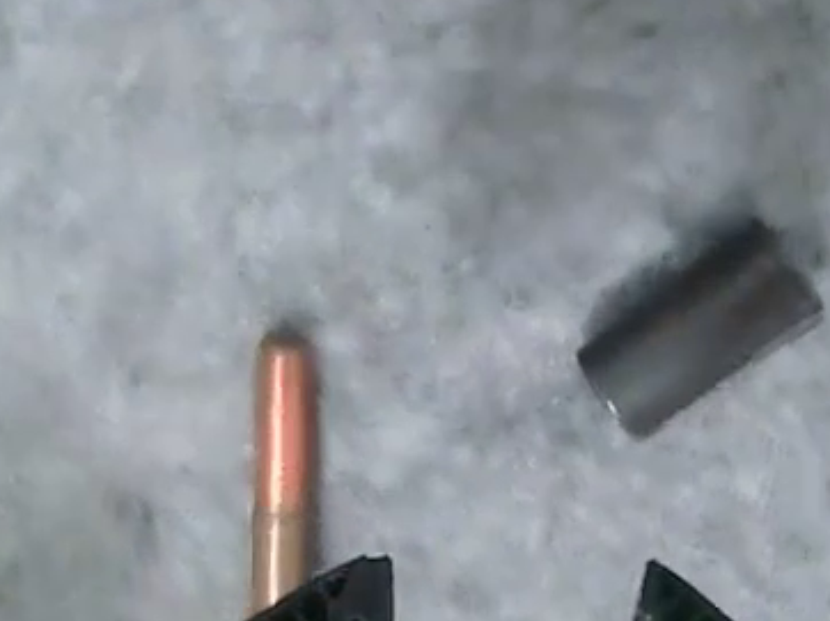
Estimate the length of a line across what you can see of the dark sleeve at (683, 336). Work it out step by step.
Real size ≈ 3.3 cm
Edge pixels: (599, 394), (790, 264)
Size in pixels = √((790 - 599)² + (394 - 264)²) = 231 px
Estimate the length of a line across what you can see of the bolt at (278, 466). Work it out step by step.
Real size ≈ 1.1 cm
Edge pixels: (255, 466), (319, 467)
Size in pixels = √((319 - 255)² + (467 - 466)²) = 64 px
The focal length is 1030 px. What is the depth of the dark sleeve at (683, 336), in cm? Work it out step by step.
Distance = focal length × real size / size in pixels = 1030 × 3.3 / 231 = 14.7 cm
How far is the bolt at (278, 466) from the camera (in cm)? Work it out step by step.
Distance = focal length × real size / size in pixels = 1030 × 1.1 / 64 = 17.7 cm
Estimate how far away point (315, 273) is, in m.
0.167
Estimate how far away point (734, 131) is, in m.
0.156
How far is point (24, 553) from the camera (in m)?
0.188
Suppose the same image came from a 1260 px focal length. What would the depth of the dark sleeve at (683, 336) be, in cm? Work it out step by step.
Distance = focal length × real size / size in pixels = 1260 × 3.3 / 231 = 18.0 cm
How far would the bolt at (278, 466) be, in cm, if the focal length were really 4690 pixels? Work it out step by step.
Distance = focal length × real size / size in pixels = 4690 × 1.1 / 64 = 80.6 cm
